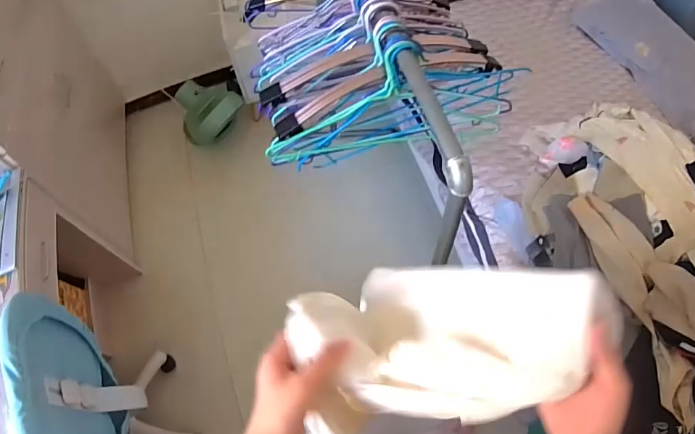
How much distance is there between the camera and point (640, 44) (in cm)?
108.6

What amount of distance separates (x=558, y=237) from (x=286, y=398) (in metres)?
0.684

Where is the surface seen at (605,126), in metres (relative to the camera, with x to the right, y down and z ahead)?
(0.558, -0.220, 0.848)

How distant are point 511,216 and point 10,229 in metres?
1.067

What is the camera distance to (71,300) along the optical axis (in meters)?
1.210

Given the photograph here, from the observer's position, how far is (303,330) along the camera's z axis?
1.294ft

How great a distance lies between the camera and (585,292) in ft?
0.937

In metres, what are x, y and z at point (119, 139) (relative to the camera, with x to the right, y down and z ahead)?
(-0.859, -0.325, 1.531)

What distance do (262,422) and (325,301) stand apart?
21.4 cm

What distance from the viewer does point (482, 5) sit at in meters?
1.191

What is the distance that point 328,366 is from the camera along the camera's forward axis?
372 mm

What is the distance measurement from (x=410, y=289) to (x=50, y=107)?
3.924 feet

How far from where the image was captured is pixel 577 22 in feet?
3.829

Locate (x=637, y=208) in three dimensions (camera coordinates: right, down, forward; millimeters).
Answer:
(570, -40, 750)

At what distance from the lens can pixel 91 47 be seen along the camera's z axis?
1.254m

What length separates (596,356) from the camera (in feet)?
0.896
